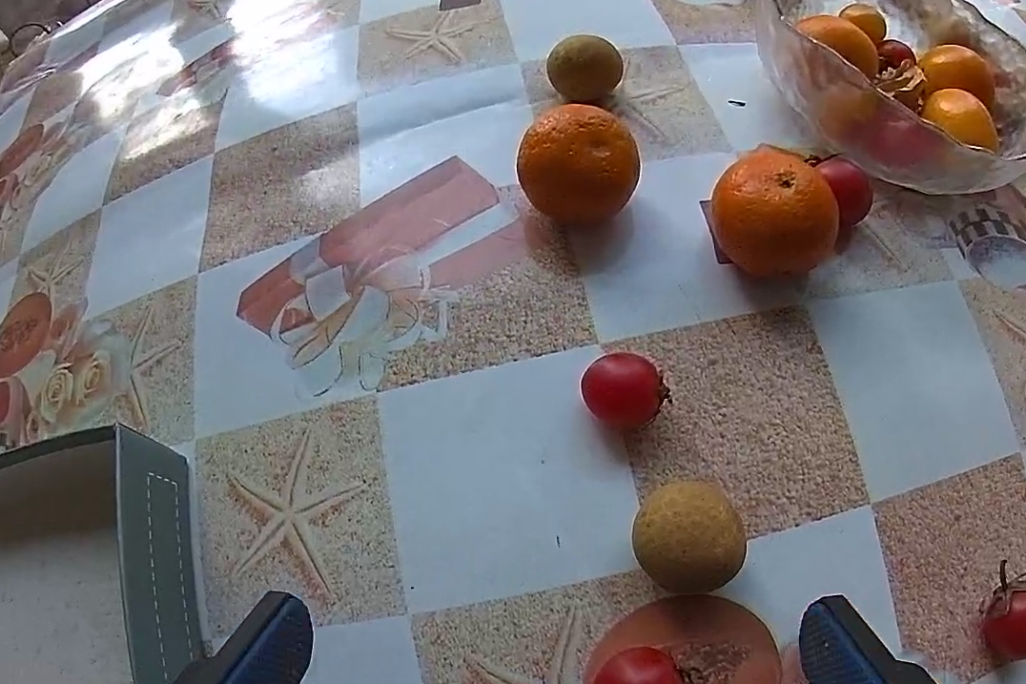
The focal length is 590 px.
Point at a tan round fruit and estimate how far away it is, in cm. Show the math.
Position in the image: (687, 531)
Edges: (644, 569), (732, 506)
Apparent span = √((732 − 644)² + (569 − 506)²) = 108 px
Actual span ≈ 2.5 cm
Distance = focal length × actual span ÷ apparent span = 590 × 2.5 ÷ 108 = 13.7 cm
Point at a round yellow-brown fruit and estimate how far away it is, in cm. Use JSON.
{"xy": [834, 31], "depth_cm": 16.1}
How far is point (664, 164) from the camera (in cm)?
18.5
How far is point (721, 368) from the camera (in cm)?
16.4
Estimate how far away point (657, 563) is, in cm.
13.3
